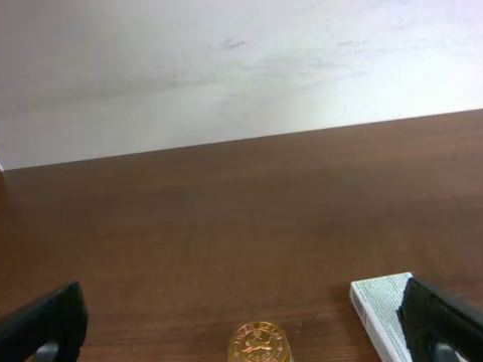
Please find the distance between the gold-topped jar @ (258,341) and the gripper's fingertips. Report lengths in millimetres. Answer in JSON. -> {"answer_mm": 131}
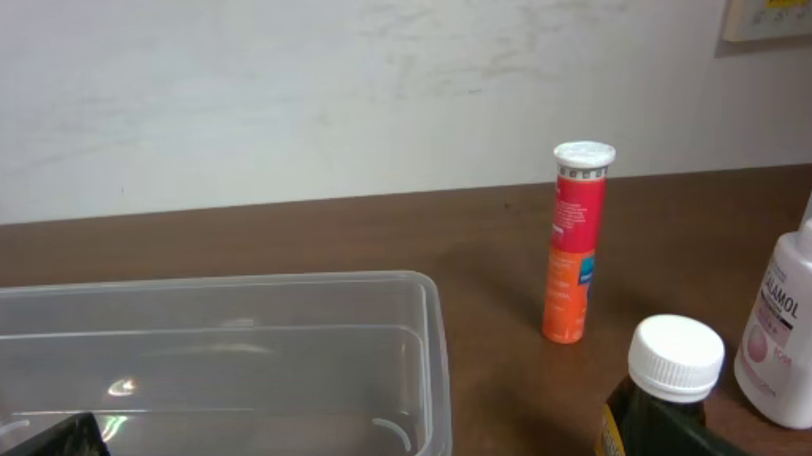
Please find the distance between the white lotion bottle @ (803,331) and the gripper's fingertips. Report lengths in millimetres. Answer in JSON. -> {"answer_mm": 279}
